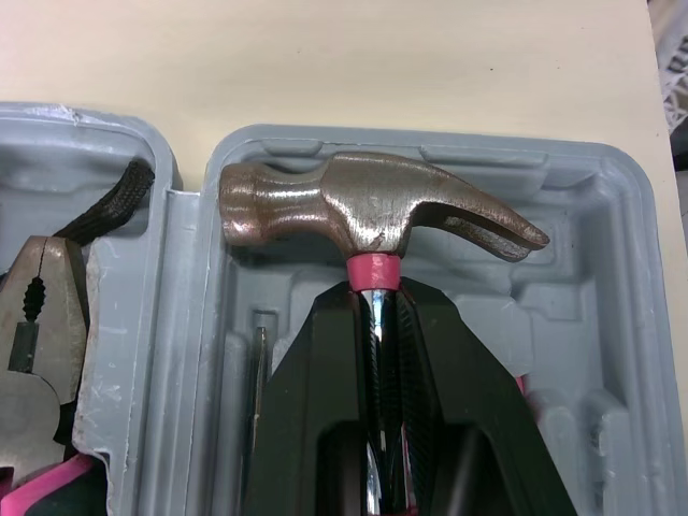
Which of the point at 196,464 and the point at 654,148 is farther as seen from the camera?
the point at 654,148

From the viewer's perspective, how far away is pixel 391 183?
0.094 m

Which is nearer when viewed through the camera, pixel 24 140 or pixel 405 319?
pixel 405 319

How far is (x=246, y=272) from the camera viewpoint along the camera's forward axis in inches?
4.44

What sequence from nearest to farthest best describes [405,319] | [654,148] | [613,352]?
[405,319], [613,352], [654,148]

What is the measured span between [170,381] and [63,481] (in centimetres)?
3.3

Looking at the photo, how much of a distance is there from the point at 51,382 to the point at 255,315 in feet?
0.173

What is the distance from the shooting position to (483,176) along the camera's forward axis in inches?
4.48

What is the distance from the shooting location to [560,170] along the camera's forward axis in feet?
0.366

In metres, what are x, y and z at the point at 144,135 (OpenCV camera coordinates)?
(-0.054, -0.033, 0.115)

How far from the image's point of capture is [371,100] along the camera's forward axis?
13.5 cm

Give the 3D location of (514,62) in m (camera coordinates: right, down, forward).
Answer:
(0.057, -0.064, 0.137)

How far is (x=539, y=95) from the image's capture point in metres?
0.134

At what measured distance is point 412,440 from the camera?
7.7cm

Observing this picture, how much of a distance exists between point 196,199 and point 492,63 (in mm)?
103

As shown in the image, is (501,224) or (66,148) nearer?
(501,224)

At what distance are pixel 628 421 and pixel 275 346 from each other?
0.089 metres

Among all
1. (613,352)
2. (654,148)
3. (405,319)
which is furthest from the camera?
(654,148)

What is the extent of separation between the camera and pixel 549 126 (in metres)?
0.132

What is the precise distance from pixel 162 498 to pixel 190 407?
0.021m

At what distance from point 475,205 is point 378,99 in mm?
61

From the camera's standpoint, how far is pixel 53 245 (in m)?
0.113

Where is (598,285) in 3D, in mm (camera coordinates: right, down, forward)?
(70, 7, 114)
